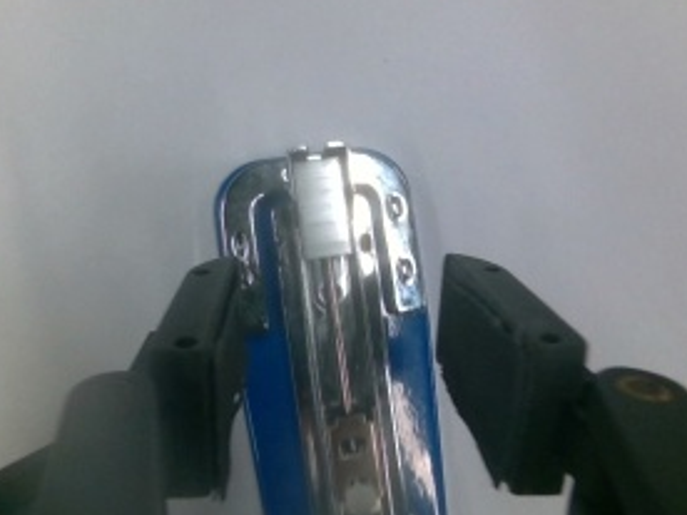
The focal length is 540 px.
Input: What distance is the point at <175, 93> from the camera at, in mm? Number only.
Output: 164
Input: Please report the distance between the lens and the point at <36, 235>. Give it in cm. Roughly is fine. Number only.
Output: 16
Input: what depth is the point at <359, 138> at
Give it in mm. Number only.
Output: 169
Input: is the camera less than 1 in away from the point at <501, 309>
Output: No.
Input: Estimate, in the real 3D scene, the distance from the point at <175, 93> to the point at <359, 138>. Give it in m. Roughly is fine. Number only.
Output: 0.06
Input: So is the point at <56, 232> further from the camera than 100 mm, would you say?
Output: Yes.
